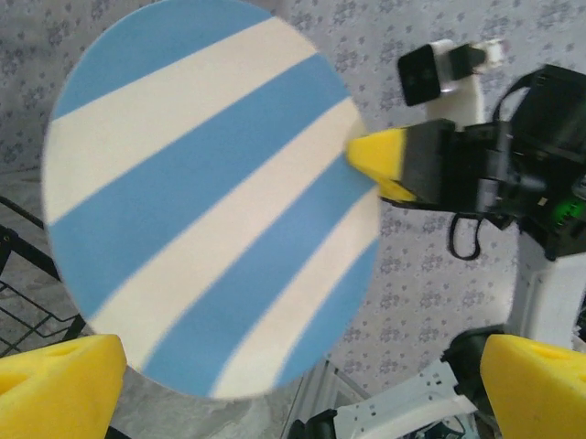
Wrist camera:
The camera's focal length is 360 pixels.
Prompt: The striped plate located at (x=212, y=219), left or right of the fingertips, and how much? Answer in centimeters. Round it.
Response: From here, 4 cm left.

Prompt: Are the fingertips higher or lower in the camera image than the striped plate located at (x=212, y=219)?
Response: In the camera image, the fingertips appear lower than the striped plate located at (x=212, y=219).

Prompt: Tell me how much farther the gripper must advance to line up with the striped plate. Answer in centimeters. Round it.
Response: The striped plate is 8 cm ahead.

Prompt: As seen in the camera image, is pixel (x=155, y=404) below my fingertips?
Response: Yes.

